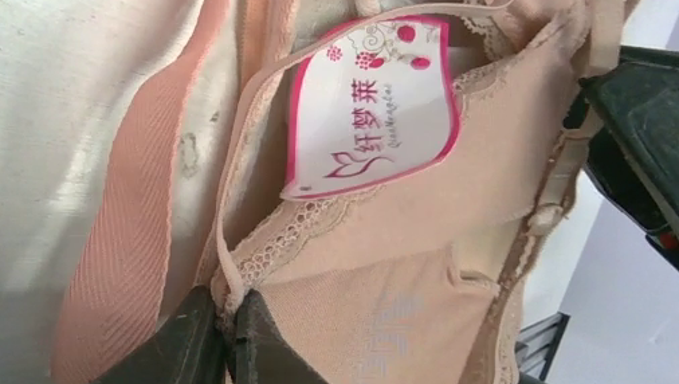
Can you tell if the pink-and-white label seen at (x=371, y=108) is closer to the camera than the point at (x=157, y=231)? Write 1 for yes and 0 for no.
0
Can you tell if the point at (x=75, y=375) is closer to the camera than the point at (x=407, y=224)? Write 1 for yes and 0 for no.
1
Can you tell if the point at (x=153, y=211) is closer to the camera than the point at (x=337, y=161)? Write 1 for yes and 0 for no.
1
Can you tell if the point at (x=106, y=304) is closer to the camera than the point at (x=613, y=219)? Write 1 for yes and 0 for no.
1
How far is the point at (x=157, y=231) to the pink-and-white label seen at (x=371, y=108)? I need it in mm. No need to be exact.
My estimate is 72 millimetres.
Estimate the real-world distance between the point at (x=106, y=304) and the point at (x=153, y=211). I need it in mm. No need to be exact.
Just about 23 millimetres.
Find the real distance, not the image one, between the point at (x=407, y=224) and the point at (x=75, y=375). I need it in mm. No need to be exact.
About 107 millimetres, straight-line.
